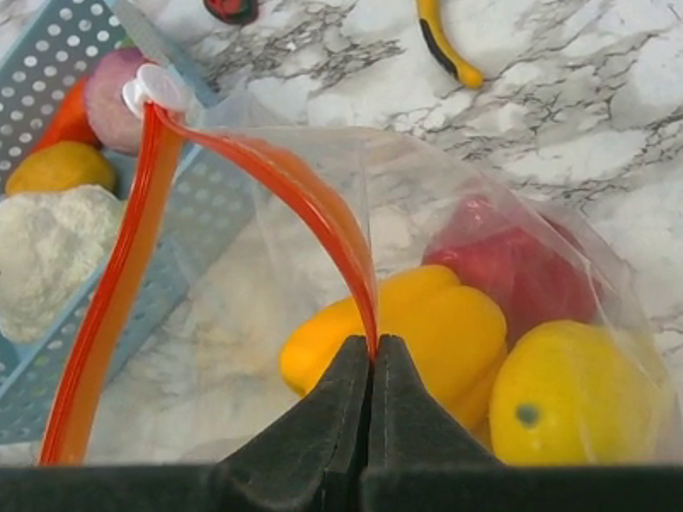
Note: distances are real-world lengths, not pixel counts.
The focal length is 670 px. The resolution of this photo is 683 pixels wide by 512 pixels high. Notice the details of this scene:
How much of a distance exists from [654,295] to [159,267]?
293 millimetres

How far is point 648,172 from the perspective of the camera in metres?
0.33

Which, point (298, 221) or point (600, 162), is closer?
point (600, 162)

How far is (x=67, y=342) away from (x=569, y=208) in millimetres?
315

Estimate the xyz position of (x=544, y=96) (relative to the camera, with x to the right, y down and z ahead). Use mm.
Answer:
(113, -89, 365)

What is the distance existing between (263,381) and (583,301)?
0.716 ft

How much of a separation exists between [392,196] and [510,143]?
3.05 inches

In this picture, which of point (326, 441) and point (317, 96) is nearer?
point (326, 441)

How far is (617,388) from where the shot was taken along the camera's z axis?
0.25 m

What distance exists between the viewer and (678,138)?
0.32 m

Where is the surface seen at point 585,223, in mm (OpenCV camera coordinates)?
(126, -17, 336)

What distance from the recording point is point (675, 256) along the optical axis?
12.30 inches

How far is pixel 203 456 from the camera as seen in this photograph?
44.5cm

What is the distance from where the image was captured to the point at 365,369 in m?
0.12

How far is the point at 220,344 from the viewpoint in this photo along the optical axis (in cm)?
45.5

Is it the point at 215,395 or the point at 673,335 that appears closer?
the point at 673,335

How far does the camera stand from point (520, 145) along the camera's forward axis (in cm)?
36.7

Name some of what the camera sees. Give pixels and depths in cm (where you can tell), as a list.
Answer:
- yellow fruit (571,395): 24.0 cm
- zip-top bag (264,262): 44.9 cm
- smooth orange-red plastic zipper (111,296)
